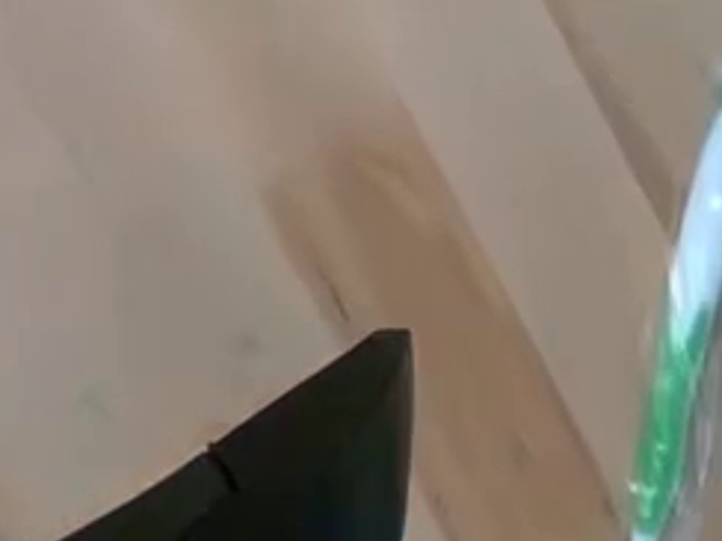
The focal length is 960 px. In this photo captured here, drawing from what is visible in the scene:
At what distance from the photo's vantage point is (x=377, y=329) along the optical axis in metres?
0.25

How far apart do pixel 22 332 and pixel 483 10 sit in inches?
5.50

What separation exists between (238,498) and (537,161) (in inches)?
7.17

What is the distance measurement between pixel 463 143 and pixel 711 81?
2.62 inches

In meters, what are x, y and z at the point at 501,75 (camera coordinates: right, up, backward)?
(0.036, 0.049, -0.238)

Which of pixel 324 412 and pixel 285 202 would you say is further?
pixel 285 202

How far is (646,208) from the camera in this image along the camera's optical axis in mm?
239

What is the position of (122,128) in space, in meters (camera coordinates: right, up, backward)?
(-0.058, 0.035, -0.245)

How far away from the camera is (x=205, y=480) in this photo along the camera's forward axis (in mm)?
74

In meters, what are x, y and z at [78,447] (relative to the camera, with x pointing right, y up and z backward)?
(-0.069, -0.044, -0.253)

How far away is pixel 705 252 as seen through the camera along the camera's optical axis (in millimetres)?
236

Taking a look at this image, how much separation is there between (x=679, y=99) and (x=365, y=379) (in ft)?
0.56

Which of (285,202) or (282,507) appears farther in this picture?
(285,202)

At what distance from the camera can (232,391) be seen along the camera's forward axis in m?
0.25

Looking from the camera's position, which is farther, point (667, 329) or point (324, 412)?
point (667, 329)

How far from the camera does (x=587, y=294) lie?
242 millimetres

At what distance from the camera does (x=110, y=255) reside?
24.8 centimetres

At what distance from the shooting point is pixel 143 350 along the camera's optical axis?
0.25 m

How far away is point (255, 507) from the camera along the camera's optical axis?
7.0 cm

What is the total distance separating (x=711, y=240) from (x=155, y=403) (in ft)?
0.48

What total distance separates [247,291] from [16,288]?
0.184 ft
